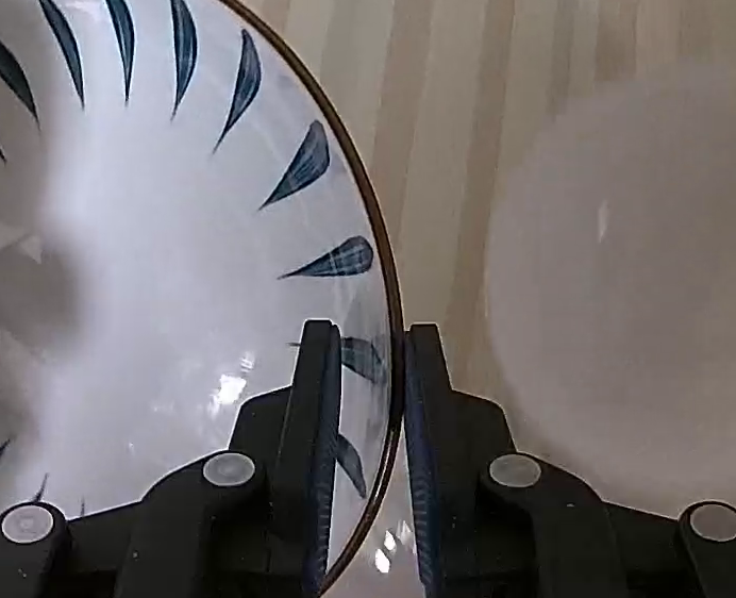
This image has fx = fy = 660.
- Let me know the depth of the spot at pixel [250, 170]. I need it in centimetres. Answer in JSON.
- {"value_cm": 14.6}
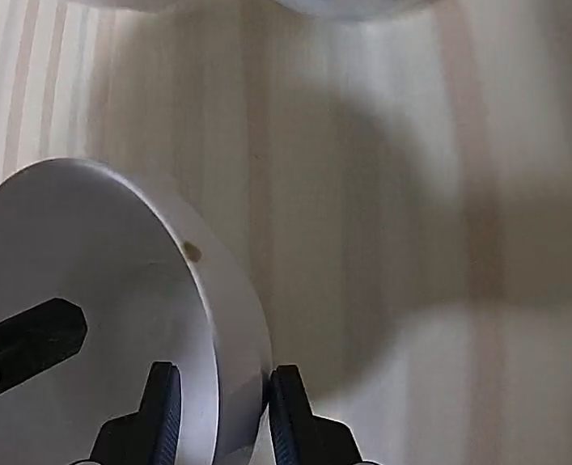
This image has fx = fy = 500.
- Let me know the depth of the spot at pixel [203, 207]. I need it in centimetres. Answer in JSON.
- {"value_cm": 19.5}
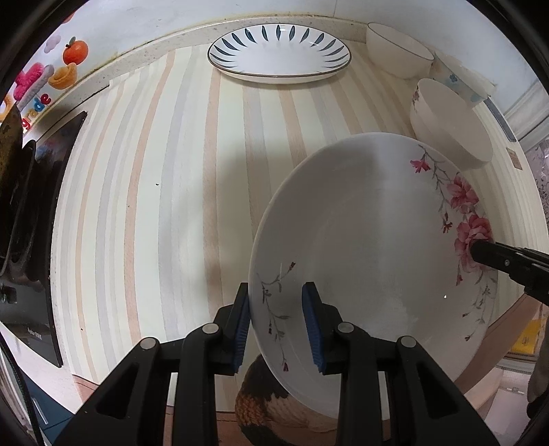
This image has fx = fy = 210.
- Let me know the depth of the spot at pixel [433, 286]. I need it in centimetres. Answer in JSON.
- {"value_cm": 14.1}
